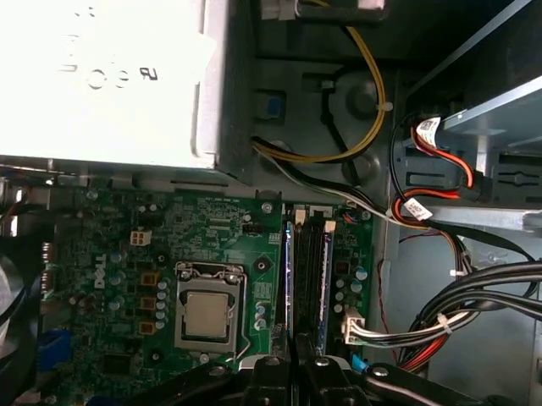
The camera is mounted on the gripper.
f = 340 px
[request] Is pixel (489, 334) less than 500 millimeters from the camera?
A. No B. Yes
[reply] B. Yes
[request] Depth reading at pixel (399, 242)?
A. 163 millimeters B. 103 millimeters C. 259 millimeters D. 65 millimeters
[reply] C. 259 millimeters
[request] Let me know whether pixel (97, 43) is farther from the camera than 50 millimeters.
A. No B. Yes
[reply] B. Yes
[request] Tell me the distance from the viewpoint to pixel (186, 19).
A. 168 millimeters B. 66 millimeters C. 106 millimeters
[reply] C. 106 millimeters
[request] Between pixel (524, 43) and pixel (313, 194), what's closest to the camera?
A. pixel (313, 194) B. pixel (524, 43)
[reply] B. pixel (524, 43)
